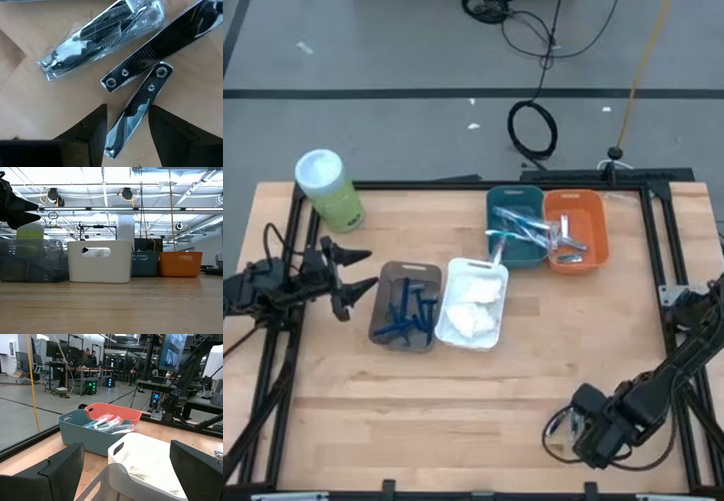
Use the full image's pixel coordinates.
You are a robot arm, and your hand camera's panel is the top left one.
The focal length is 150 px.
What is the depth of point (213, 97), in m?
0.095
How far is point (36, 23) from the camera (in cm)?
8.9
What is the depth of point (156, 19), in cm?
7.7
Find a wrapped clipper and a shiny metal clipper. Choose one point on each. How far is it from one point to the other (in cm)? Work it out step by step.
Wrapped clipper: at (100, 39), depth ≈ 8.4 cm
Shiny metal clipper: at (137, 109), depth ≈ 9.8 cm
Difference in the image plane ≈ 4.7 cm
Depth difference = 9.8 - 8.4 = 1.4 cm
Total distance = √(difference in the image plane² + depth difference²) = √(4.7² + 1.4²) = 4.9 cm
